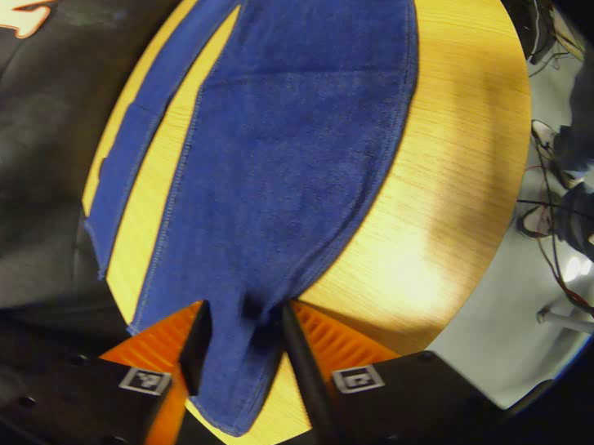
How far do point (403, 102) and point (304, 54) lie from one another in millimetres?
95

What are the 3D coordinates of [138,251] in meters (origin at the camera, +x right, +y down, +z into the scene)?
(-0.188, 0.043, 0.271)

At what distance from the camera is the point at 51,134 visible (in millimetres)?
391

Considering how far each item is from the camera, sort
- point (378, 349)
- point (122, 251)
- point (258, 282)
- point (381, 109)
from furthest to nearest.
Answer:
point (122, 251) > point (258, 282) > point (381, 109) > point (378, 349)

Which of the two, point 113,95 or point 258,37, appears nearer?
point 258,37

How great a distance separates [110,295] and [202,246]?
75.0cm

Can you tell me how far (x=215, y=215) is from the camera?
0.190 m

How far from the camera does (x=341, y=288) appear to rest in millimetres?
131

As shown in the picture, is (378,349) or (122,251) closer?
(378,349)

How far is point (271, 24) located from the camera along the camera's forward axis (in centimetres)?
17.8

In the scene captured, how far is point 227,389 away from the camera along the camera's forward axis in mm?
150

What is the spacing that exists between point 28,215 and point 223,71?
2.243 feet

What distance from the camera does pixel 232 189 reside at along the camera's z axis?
18.4cm

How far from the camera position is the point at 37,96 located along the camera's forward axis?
0.308 m

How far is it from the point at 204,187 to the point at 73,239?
68.7 centimetres

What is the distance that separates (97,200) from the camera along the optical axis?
16.22 inches

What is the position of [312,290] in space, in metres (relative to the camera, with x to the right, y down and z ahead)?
(0.010, 0.042, 0.140)
